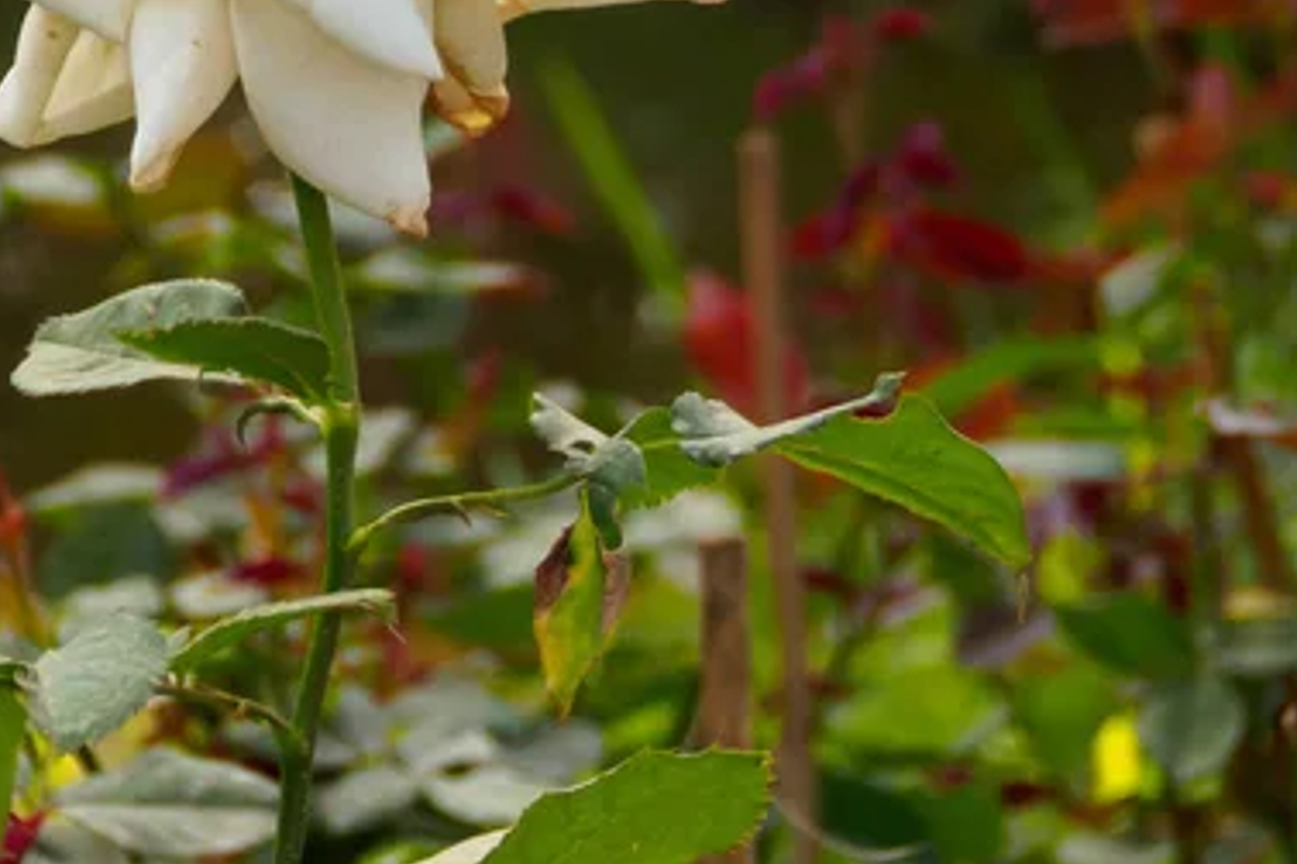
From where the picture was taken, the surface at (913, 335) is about 99.9 cm away.
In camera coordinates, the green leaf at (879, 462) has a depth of 58.0 cm.
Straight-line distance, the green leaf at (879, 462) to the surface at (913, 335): 42.1 cm.
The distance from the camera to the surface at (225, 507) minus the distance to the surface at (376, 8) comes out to 28.5 cm.
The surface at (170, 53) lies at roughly 55.8 cm from the camera.
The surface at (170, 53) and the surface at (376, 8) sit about 2.9 cm from each other.
